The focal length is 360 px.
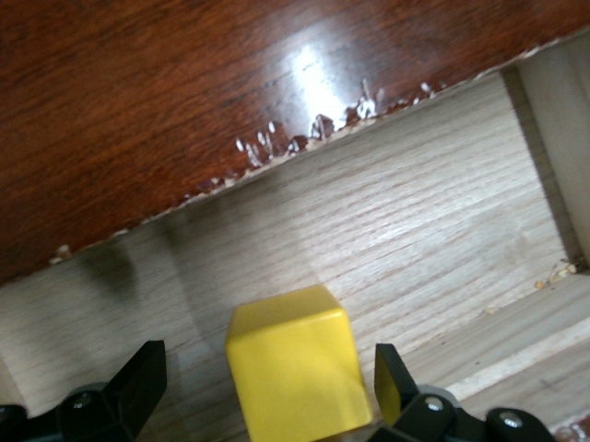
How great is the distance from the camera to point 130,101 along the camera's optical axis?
9.4 centimetres

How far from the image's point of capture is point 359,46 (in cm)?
9.9

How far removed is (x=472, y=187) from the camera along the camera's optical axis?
195 millimetres

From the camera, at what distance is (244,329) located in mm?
145

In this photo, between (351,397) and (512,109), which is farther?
(512,109)

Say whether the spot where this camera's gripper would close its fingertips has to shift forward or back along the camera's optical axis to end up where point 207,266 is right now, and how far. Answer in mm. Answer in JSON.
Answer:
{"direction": "forward", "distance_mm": 19}

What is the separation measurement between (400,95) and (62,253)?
101mm

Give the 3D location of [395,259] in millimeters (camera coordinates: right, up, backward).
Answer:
(53, -20, -193)

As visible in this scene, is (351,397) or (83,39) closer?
(83,39)

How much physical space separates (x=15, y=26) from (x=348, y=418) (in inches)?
6.55

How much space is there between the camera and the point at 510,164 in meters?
0.20

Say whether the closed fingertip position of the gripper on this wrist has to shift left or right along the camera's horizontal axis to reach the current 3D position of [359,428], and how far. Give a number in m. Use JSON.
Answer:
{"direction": "right", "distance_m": 0.037}

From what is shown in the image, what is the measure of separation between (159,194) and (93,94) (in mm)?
32

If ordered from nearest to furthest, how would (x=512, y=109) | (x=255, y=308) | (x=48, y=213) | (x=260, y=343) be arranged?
(x=48, y=213) < (x=260, y=343) < (x=255, y=308) < (x=512, y=109)

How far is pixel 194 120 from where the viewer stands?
96mm

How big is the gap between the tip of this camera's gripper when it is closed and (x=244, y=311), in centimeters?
2.3

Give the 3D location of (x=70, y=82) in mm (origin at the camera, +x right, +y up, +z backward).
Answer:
(-60, 37, -93)

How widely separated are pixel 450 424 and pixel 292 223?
11.4 centimetres

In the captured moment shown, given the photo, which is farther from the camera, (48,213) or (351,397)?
(351,397)

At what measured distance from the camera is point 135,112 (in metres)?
0.09

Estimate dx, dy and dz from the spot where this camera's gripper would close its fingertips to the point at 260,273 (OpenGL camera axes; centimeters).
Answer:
(-0.8, 3.3, -2.2)

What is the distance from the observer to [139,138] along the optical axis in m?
0.09

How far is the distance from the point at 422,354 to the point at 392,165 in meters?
0.10

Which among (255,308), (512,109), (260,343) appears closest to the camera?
(260,343)

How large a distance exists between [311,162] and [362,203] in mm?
35

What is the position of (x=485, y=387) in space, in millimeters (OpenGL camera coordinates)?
(85, -74, -159)

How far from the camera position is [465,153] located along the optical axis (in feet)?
0.63
